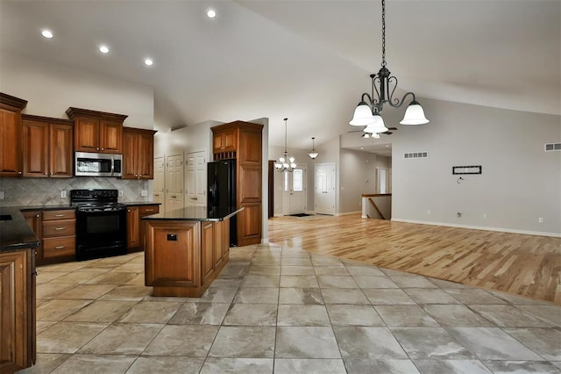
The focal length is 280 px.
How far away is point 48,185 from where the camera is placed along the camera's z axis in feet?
14.8

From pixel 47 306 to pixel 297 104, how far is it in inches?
254

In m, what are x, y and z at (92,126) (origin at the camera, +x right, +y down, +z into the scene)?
(-3.07, -0.98, 4.57)

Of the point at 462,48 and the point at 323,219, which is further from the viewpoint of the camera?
the point at 323,219

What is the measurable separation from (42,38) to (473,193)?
9770 mm

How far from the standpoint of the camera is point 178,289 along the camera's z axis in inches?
119

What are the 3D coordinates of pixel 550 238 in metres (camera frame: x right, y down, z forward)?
(6.20, 1.18, 6.45)

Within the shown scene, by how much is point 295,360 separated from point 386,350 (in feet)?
2.22

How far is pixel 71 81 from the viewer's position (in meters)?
4.68

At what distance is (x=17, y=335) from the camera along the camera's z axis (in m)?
1.64

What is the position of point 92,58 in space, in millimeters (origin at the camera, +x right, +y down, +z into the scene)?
(-3017, -2061, 4496)

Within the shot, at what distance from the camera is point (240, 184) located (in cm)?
543

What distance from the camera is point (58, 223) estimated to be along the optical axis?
416 cm

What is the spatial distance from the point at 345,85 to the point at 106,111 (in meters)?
5.34

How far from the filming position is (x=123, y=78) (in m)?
5.15

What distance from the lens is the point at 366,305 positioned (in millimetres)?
2826

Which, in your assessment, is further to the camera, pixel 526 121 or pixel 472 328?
pixel 526 121

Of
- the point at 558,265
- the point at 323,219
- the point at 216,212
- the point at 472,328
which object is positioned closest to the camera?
the point at 472,328

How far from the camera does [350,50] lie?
5.03m

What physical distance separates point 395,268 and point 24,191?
5746mm

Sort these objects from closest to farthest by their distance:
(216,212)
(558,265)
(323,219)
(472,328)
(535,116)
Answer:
(472,328) → (216,212) → (558,265) → (535,116) → (323,219)

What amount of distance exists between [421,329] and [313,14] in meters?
3.94

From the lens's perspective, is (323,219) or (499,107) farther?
(323,219)
